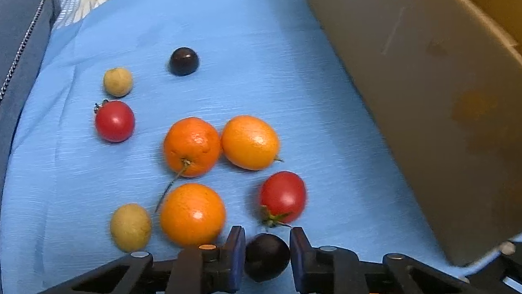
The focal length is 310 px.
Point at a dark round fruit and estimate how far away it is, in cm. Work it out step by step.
Position in the image: (267, 262)
Edges: (267, 233), (267, 280)
Apparent size = 280 − 233 = 47 px
Real size ≈ 2.3 cm
Distance = focal length × real size ÷ apparent size = 310 × 2.3 ÷ 47 = 15.2 cm
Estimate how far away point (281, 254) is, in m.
0.14
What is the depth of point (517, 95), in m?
0.12
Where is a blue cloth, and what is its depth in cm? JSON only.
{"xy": [320, 80], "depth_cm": 27.7}
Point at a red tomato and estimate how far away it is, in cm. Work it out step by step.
Position in the image: (283, 198)
Edges: (280, 171), (285, 224)
Apparent size = √((285 − 280)² + (224 − 171)²) = 53 px
Real size ≈ 3.3 cm
Distance = focal length × real size ÷ apparent size = 310 × 3.3 ÷ 53 = 19.3 cm
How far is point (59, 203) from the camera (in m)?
0.19
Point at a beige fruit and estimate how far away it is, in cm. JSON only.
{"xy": [130, 227], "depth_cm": 16.9}
